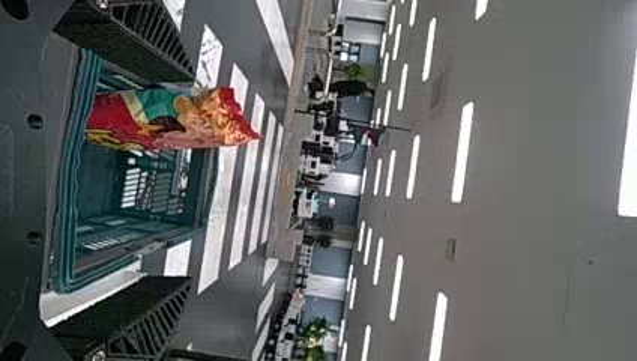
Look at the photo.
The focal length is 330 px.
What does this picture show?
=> A sideways view past a gripper's black ribbed fingers shows a teal crate with a colourful packet at it, with a striped floor, desks and ceiling lights beyond.
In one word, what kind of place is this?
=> Office
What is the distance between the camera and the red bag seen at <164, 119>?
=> 1.1 ft
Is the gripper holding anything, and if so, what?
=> No, it looks empty
